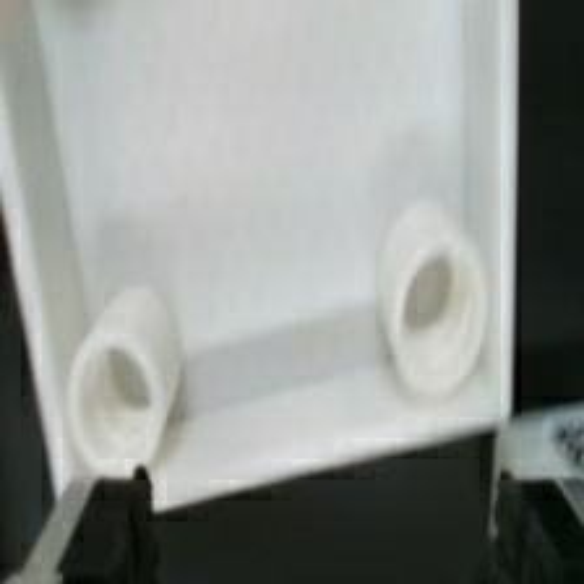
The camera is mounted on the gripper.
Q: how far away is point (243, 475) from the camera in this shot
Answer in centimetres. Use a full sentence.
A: Point (243, 475) sits 15.2 cm from the camera.
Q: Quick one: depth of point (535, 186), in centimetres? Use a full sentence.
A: In camera coordinates, point (535, 186) has a depth of 16.4 cm.
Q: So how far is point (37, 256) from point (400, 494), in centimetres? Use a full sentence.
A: distance from point (37, 256) to point (400, 494) is roughly 15.4 cm
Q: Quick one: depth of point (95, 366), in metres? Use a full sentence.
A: Point (95, 366) sits 0.152 m from the camera.
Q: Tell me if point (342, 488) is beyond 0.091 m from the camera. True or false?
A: True.
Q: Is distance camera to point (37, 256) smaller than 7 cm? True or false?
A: False.
